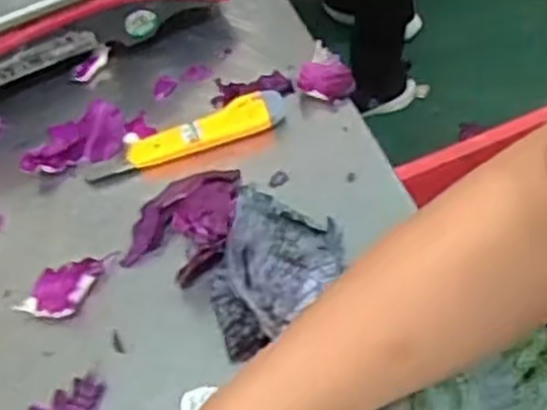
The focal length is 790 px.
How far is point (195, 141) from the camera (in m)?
0.663
